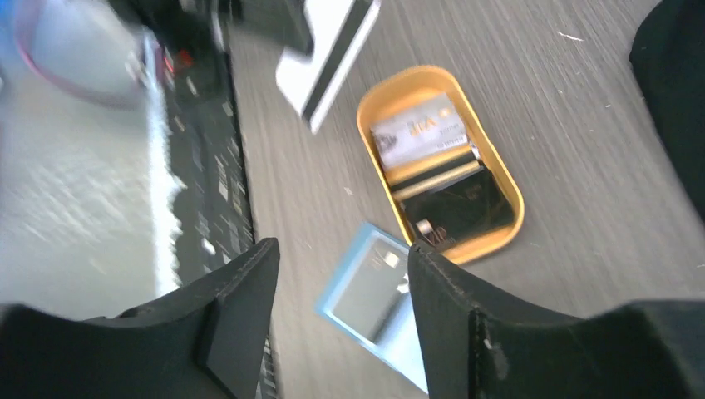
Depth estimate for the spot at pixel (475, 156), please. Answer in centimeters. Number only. 33.8
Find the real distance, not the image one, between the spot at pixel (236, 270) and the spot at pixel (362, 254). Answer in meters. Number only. 0.258
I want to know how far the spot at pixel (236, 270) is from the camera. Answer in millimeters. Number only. 106
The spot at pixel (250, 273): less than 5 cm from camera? no
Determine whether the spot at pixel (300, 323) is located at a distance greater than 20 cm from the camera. yes
